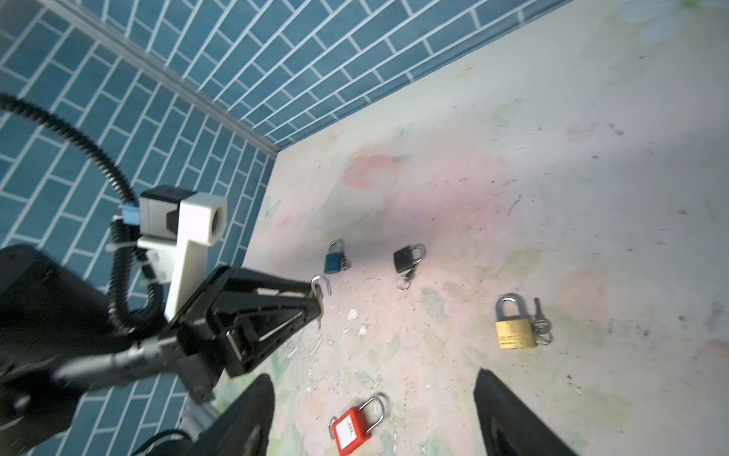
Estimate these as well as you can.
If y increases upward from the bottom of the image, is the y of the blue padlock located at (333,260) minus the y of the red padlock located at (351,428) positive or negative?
positive
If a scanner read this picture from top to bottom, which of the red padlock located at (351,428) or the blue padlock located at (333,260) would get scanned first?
the blue padlock
